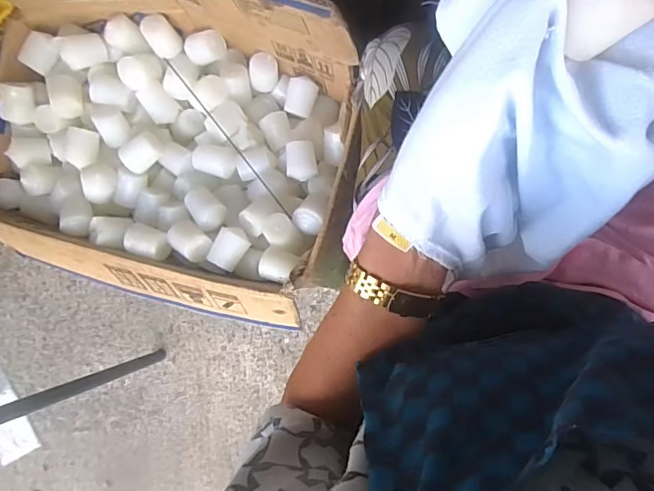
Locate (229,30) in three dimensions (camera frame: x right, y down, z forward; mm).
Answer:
(-117, -263, 581)

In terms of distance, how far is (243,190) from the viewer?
0.601 meters

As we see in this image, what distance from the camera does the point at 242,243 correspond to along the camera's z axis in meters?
0.547

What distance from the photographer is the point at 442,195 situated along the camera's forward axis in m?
0.213

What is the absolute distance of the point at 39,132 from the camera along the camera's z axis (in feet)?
2.043

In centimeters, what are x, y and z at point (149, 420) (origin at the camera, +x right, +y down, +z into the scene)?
(-40.4, 40.2, 108.8)

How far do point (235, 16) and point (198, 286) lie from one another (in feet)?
0.998

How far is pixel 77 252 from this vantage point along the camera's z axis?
583 mm

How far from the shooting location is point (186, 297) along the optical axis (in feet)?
1.940

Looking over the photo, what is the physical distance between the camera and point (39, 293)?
1.143 m

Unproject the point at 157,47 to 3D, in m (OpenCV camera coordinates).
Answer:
(-0.210, -0.249, 0.602)

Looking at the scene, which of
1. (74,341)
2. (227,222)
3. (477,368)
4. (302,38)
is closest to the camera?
(477,368)

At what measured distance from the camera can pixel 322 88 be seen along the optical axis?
1.980 ft

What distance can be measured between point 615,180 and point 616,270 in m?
0.217

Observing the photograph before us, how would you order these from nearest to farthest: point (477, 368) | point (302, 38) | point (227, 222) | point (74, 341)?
point (477, 368), point (302, 38), point (227, 222), point (74, 341)

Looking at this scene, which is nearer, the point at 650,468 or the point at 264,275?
the point at 650,468

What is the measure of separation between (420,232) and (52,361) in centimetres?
118.7

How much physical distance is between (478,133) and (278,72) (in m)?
0.467

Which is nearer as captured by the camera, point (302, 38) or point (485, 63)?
point (485, 63)

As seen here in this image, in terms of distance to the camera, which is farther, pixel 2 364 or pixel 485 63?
pixel 2 364

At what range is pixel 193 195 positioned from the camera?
57.6 cm

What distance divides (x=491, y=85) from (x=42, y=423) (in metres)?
1.297

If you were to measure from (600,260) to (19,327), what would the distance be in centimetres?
123.7
